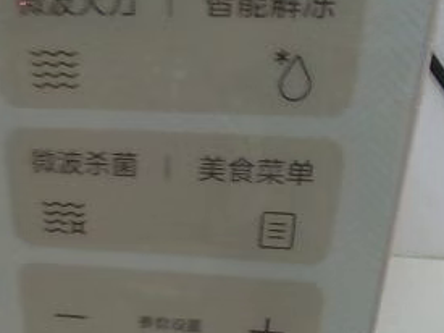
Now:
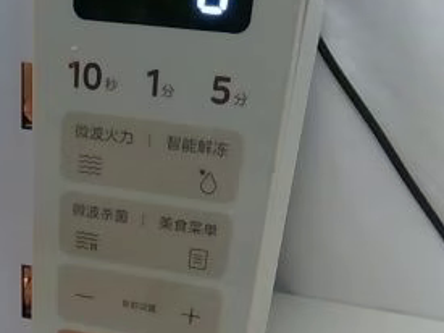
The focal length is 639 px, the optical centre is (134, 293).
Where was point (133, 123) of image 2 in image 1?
out of view
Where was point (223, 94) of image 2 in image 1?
out of view
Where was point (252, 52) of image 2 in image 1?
out of view
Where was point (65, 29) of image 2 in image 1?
out of view
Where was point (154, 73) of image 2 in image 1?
out of view
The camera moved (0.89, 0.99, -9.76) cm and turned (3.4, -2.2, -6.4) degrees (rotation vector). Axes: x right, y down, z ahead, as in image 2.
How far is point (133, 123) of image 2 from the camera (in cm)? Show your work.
Match in image 1: out of view, so can't triangulate
Estimated depth ≈ 19.5 cm
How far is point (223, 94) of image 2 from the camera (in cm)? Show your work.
Match in image 1: out of view, so can't triangulate
Estimated depth ≈ 18.5 cm
